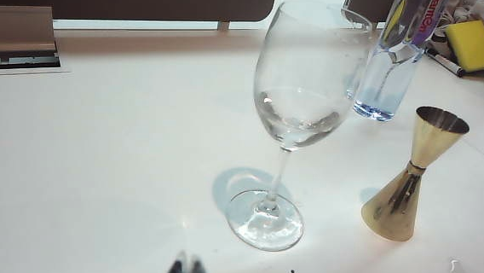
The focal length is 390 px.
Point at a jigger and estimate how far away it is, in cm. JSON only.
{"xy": [388, 213], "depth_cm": 37.3}
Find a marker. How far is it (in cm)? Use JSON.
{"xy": [454, 68], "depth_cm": 78.7}
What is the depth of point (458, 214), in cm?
42.3
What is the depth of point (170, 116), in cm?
49.4
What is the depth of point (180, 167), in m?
0.415
